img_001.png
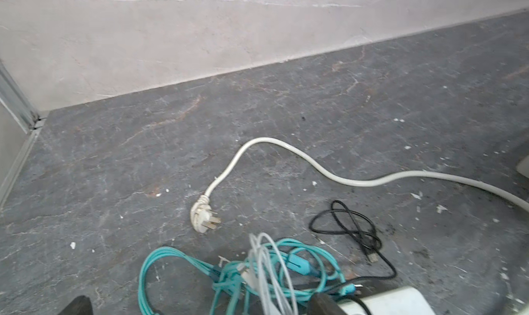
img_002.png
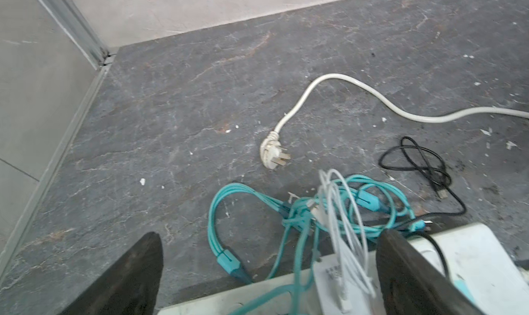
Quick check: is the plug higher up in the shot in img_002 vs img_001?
yes
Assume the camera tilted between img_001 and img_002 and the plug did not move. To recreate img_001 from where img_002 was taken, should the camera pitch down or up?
up
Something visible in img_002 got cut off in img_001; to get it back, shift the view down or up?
down
